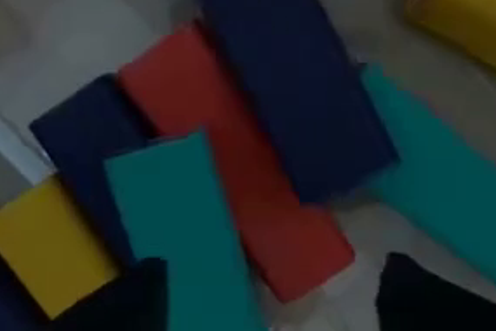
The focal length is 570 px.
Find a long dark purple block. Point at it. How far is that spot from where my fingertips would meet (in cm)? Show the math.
Where the fingertips would meet: pixel (276, 279), depth ≈ 10.9 cm
Long dark purple block: pixel (279, 40), depth ≈ 12.5 cm
Ahead = object depth − fingertip depth = 12.5 − 10.9 = 1.6 cm
Right of the fingertips ≈ 0.2 cm
Down from the fingertips ≈ -5.0 cm
Total distance = √(ahead² + right² + down²) = √(1.6² + 0.2² + (-5.0)²) = 5.3 cm
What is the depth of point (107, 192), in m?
0.142
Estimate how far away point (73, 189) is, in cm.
14.4
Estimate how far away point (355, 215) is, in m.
0.161
